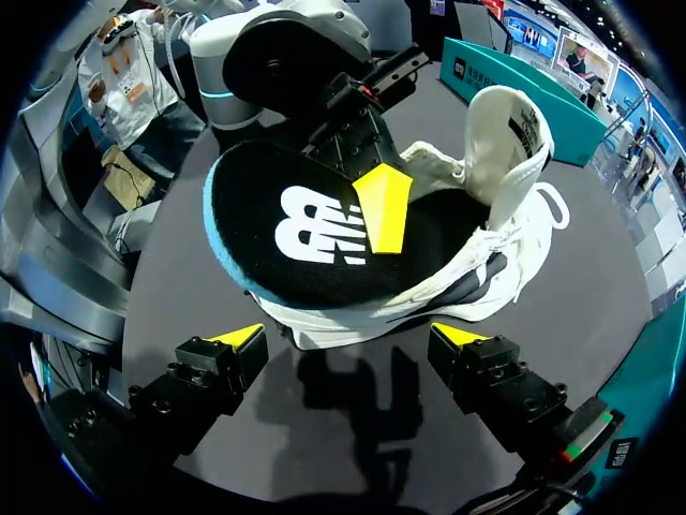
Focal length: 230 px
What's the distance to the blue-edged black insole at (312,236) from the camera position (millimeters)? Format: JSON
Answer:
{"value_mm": 78}
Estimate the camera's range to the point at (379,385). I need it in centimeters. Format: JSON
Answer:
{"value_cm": 15.9}
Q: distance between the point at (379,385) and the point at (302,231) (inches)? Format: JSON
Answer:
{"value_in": 5.9}
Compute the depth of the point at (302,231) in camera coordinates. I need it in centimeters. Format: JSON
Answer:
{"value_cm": 7.6}
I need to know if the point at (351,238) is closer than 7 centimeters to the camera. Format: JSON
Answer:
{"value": false}
